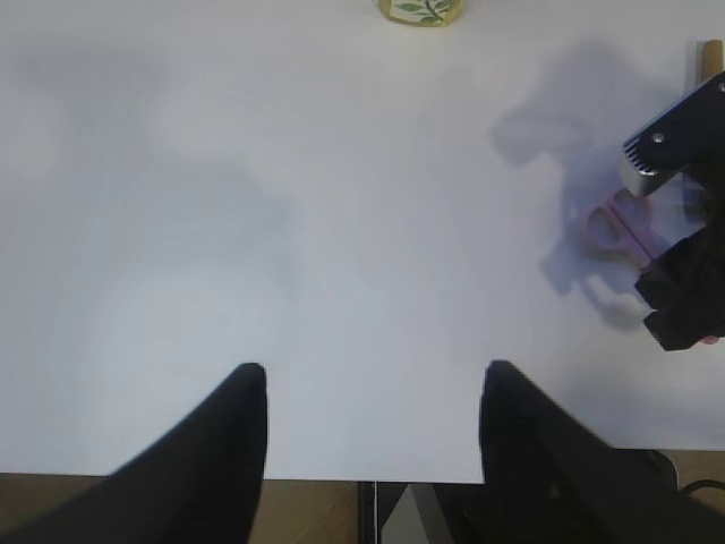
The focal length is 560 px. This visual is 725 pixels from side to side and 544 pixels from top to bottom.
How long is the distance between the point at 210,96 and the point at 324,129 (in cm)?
8.3

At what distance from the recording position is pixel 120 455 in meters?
0.370

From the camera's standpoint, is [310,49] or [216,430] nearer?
[216,430]

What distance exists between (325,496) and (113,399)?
33.38 inches

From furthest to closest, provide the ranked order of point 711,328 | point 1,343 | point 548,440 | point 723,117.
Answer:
point 1,343, point 711,328, point 723,117, point 548,440

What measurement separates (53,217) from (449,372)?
28.8 centimetres

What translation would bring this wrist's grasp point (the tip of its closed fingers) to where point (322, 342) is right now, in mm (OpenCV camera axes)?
(-30, 29, 258)

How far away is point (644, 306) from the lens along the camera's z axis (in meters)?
0.385

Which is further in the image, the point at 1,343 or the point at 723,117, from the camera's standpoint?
the point at 1,343

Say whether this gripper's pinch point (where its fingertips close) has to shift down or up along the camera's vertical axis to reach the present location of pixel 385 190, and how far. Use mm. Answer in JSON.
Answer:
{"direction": "up", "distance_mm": 76}

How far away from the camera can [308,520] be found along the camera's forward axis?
1119mm

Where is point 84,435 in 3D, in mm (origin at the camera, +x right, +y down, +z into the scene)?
(-183, 119, 370)

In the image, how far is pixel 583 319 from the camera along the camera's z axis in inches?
15.10

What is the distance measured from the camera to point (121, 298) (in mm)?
378

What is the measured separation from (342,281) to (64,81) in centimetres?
23.7

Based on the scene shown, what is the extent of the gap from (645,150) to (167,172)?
0.963 feet

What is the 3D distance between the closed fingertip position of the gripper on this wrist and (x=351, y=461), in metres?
0.274

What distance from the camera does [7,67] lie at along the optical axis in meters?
0.389

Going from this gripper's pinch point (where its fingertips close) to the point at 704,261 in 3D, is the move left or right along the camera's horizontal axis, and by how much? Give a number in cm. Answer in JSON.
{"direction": "right", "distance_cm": 15.7}

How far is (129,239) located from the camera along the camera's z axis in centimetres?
38.1

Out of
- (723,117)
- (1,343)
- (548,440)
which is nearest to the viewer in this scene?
(548,440)

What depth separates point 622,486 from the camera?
7.4cm

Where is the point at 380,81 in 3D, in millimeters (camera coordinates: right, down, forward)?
(12, -122, 394)

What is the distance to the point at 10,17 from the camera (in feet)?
1.287

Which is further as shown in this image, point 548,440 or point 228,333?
point 228,333

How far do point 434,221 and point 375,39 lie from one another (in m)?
0.136

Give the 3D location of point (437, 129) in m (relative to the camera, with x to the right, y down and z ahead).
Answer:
(0.053, -0.087, 0.392)
